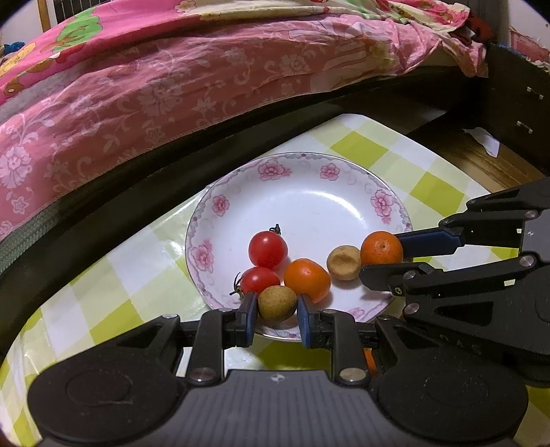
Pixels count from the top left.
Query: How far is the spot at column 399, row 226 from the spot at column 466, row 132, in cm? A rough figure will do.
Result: The distance is about 113 centimetres.
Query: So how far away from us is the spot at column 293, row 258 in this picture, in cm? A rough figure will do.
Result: Approximately 21 centimetres.
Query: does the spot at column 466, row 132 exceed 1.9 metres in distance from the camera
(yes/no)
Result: No.
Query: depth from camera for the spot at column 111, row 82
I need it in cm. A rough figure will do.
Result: 17 centimetres from the camera.
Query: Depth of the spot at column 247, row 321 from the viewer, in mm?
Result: 112 millimetres, roughly.
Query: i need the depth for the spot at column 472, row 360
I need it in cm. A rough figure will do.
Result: Close to 5 centimetres.
